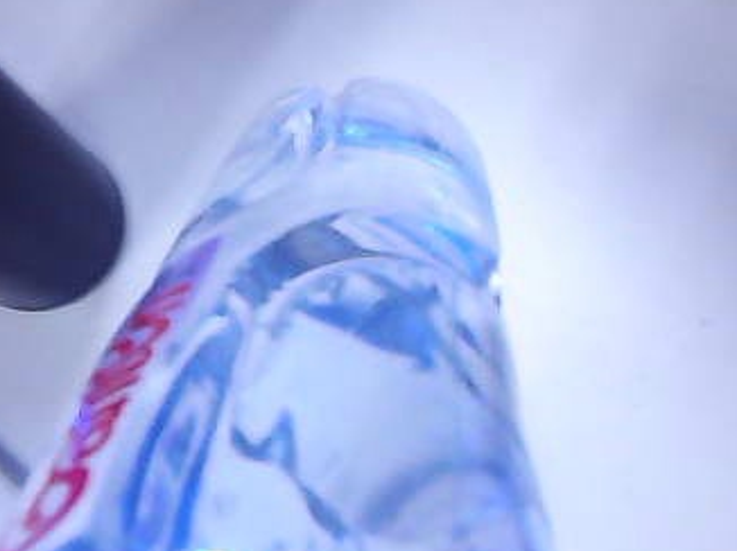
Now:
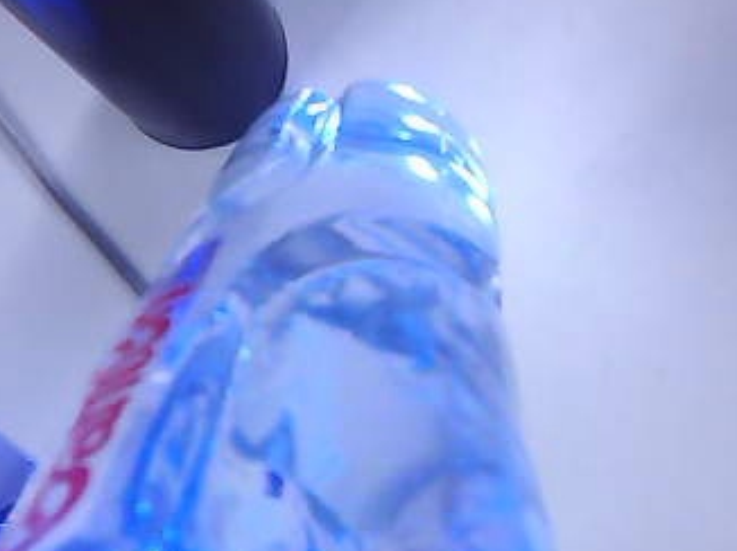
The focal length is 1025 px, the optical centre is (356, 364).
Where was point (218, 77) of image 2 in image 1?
[50, 246]
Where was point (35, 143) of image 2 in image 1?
out of view
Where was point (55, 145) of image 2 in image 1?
out of view
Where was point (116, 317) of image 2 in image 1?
out of view
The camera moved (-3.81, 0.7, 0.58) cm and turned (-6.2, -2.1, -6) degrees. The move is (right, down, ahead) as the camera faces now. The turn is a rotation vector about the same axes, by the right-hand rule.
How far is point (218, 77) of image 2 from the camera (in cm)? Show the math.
Same point in image 1: (50, 246)
Lens distortion: small
Corrected for the turn = (50, 246) rotated by (6.2, 2.1, 6) degrees = (105, 104)
Disparity in x = 105 − 218 = -113 px
Pixels from centre = 105 − 356 = -251 px
Depth = (focal length × move right − pixels from centre × move ahead) ÷ disparity = (1025 × (-3.81) − (-251) × 0.58) ÷ (-113) = (-3905.25 − (-145.58)) ÷ (-113) = -3759.67 ÷ (-113) = 33.3 cm
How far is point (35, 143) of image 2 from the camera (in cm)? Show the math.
Same point in image 1: out of view, so can't triangulate
Estimated depth ≈ 39.1 cm
